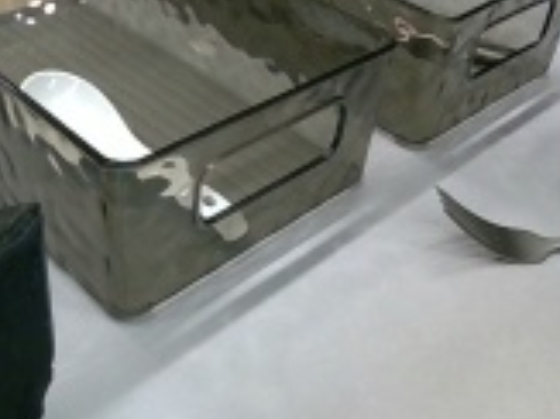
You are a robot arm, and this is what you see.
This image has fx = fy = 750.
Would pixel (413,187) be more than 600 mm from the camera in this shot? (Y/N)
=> N
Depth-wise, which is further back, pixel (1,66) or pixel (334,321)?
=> Pixel (1,66)
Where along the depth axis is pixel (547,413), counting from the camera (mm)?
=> About 274 mm
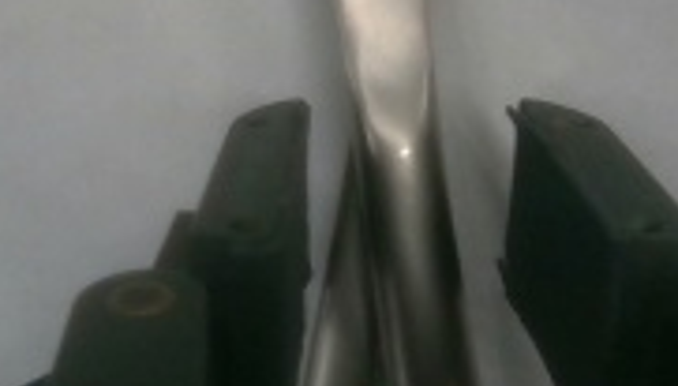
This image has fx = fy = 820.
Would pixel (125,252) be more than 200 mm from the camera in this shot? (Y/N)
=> N
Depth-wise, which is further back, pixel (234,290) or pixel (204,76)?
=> Pixel (204,76)
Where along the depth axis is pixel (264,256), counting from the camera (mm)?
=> About 71 mm
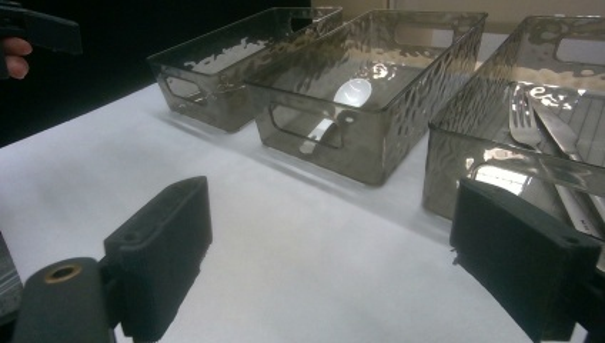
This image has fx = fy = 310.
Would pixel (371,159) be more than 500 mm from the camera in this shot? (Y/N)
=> N
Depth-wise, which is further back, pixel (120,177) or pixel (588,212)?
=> Pixel (120,177)
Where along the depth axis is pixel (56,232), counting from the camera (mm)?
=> About 286 mm
